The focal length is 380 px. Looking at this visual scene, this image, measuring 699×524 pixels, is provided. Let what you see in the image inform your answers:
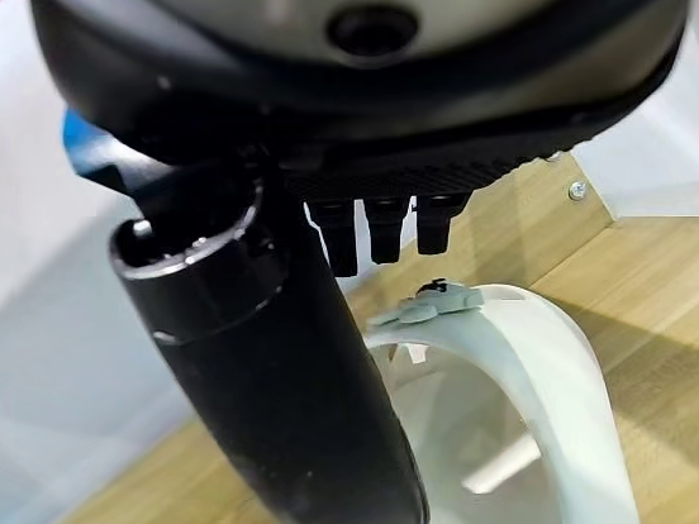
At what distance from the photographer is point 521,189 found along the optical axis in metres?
0.224

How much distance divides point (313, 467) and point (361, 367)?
0.066 ft

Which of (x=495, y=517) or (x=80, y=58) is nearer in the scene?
(x=80, y=58)

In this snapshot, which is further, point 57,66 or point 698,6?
point 698,6

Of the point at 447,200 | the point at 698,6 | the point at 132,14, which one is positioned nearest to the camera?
the point at 132,14

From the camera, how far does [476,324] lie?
0.348ft

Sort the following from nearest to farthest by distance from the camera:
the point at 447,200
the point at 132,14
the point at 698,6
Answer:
the point at 132,14
the point at 447,200
the point at 698,6

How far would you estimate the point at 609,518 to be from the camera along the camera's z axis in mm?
81

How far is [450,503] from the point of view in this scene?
0.404 feet

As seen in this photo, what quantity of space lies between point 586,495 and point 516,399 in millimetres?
24

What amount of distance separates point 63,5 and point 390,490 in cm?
9.0

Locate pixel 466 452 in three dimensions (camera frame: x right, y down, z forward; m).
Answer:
(0.039, 0.064, 0.126)

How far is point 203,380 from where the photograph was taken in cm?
5.7

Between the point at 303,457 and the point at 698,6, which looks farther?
the point at 698,6

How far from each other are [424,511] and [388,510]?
14mm

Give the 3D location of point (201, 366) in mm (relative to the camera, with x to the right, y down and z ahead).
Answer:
(-22, 16, 56)

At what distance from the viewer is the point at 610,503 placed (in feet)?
0.276

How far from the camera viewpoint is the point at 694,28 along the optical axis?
25.3cm

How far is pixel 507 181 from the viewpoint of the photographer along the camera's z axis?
0.224m

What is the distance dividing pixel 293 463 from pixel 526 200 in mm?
205

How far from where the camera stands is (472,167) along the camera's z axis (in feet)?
0.222

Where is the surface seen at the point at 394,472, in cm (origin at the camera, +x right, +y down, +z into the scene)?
(0.9, 4.2, 7.5)
